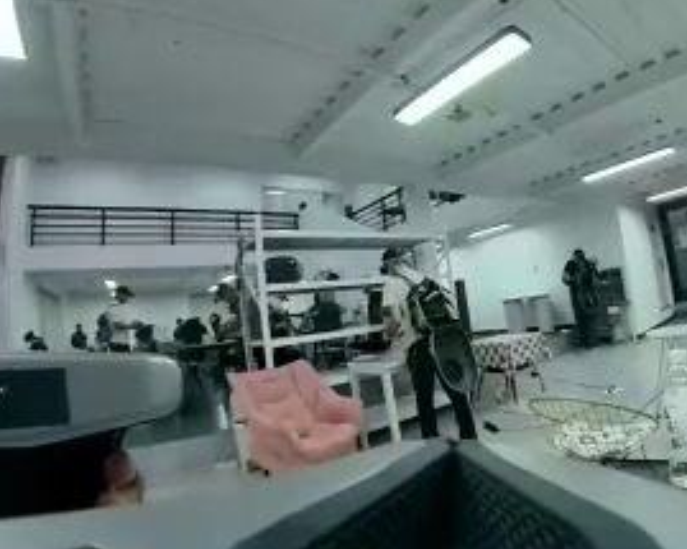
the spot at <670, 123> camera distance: 10.7 feet
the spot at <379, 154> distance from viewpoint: 14.5 feet
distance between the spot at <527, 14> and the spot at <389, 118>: 5.6 feet
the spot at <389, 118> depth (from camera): 11.5 feet
